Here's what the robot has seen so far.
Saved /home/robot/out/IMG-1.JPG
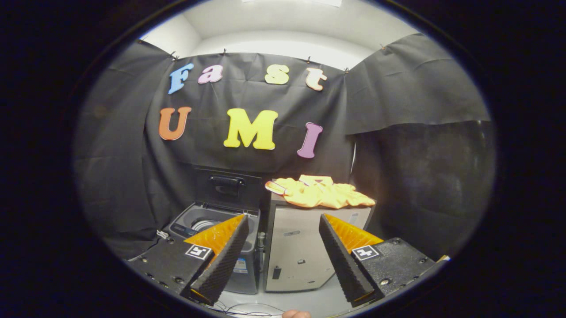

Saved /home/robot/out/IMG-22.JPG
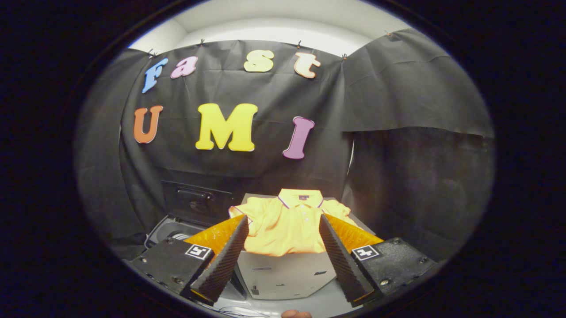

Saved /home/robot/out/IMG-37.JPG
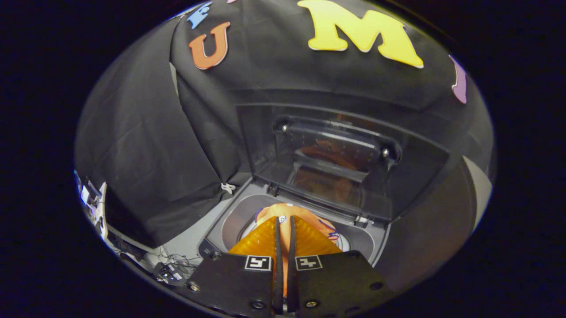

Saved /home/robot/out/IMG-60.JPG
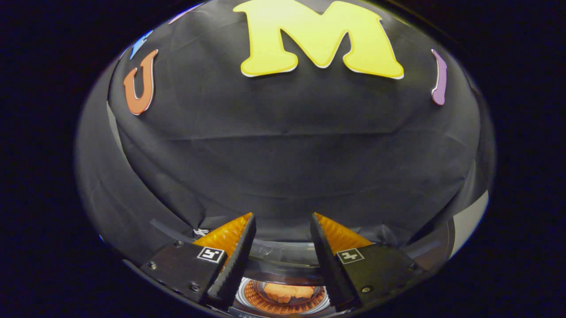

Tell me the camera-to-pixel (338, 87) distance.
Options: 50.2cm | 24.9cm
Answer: 24.9cm
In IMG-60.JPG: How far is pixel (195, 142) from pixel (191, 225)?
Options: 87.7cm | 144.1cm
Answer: 87.7cm
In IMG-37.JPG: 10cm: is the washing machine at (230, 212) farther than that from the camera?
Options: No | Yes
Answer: Yes
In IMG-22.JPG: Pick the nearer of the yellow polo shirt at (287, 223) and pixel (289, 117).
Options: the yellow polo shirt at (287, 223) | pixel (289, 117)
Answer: the yellow polo shirt at (287, 223)
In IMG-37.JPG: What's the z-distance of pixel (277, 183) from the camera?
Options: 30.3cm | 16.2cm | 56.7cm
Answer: 30.3cm
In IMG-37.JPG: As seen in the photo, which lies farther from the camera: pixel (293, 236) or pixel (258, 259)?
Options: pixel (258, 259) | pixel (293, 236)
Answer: pixel (293, 236)
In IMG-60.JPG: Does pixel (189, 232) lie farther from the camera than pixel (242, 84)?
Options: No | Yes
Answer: Yes
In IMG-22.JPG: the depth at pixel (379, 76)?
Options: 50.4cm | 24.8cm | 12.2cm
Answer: 50.4cm
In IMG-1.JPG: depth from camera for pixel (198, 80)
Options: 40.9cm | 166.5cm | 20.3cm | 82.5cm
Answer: 82.5cm
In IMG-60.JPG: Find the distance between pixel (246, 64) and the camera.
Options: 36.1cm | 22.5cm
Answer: 22.5cm
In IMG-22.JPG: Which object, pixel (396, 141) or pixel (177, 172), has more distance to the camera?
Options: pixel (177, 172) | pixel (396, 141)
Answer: pixel (177, 172)
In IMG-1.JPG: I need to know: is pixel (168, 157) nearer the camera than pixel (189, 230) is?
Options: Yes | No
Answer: No
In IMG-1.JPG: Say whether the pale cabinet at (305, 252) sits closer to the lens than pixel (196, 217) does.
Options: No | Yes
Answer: Yes
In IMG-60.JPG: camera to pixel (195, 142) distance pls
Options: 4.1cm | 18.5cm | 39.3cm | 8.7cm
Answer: 39.3cm
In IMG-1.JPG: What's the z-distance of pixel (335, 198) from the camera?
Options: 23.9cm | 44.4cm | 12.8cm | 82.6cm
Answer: 44.4cm
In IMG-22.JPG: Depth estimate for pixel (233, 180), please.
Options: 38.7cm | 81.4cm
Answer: 81.4cm
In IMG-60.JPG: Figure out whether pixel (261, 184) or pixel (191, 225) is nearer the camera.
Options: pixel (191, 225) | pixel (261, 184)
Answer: pixel (261, 184)
